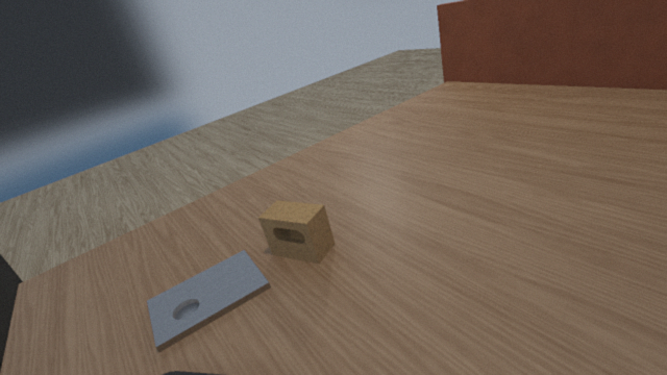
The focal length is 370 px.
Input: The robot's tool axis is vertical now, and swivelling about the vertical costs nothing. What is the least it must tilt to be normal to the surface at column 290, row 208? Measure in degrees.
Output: Approx. 0 degrees.
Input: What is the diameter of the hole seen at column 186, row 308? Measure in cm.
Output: Approx. 3.3 cm.
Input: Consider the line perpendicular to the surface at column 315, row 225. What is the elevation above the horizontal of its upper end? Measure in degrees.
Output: Approx. 0 degrees.
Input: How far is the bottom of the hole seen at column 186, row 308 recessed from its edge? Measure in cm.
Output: Approx. 0.7 cm.
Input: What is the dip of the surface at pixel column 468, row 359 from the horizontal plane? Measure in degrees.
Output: Approx. 0 degrees.
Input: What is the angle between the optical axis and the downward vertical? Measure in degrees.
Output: Approx. 63 degrees.
